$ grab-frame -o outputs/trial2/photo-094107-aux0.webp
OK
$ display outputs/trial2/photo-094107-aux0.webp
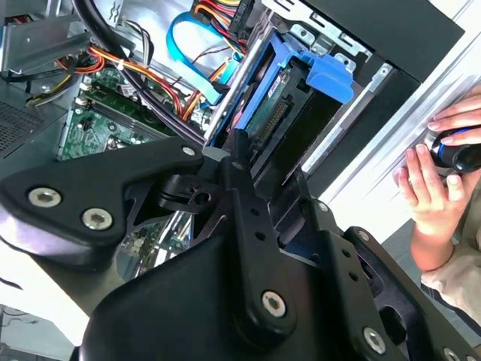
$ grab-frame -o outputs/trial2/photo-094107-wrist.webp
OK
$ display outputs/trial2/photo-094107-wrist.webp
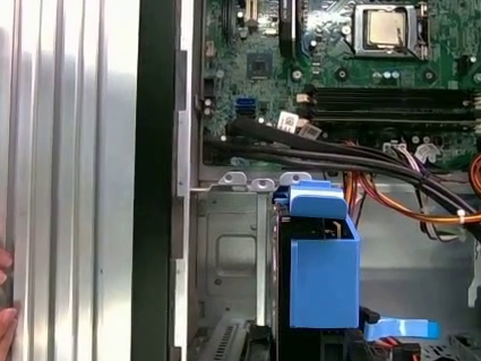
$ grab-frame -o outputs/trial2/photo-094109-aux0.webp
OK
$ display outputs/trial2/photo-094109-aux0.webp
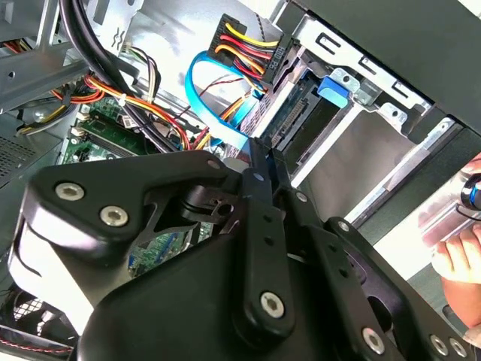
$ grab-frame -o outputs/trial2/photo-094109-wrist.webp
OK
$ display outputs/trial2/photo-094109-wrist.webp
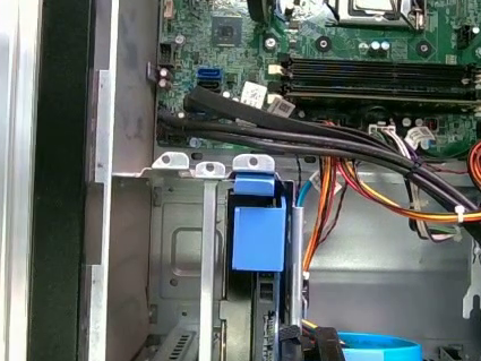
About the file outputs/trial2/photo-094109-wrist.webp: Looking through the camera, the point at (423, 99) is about 283 mm away.
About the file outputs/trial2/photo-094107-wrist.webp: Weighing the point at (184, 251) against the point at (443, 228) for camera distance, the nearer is the point at (184, 251).
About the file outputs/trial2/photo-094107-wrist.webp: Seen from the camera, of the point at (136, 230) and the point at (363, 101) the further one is the point at (363, 101).
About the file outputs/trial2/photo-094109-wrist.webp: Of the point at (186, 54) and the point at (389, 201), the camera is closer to the point at (389, 201).
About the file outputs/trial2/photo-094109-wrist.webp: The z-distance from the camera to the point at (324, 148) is 258 mm.
